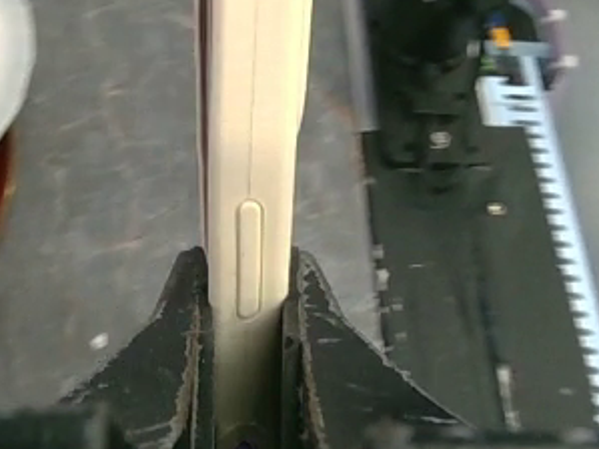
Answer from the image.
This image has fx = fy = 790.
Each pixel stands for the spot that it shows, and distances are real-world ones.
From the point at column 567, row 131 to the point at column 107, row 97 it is 30 centimeters.
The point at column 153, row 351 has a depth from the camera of 10 centimeters.
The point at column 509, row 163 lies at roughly 50 centimeters from the camera.
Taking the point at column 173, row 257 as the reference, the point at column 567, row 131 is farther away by 9 centimeters.
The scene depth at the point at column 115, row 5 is 51 centimeters.
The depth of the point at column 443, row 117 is 50 centimeters.
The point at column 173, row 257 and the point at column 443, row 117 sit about 19 centimeters from each other.
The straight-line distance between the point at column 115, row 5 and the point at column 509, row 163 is 28 centimeters.
